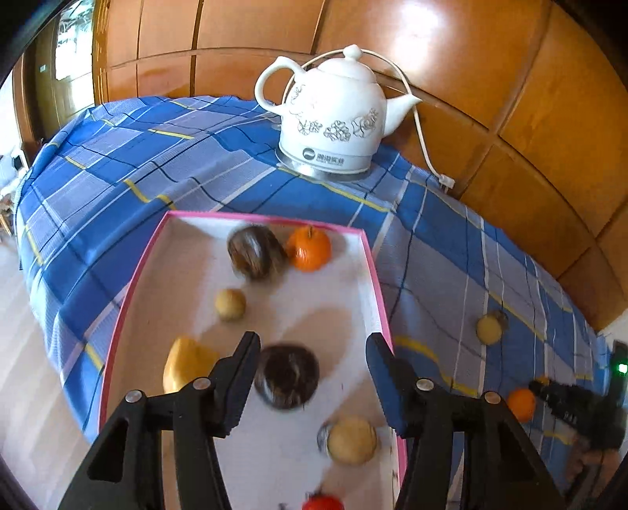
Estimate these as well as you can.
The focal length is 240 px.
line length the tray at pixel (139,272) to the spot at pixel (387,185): 13.9 in
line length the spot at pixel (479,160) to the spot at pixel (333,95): 12.7 in
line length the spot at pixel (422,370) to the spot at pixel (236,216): 8.0 in
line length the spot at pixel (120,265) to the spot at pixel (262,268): 5.3 in
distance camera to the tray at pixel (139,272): 5.9 in
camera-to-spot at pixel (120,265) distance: 6.5 in
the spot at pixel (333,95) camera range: 9.2 in
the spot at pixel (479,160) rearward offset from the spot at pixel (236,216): 5.7 in
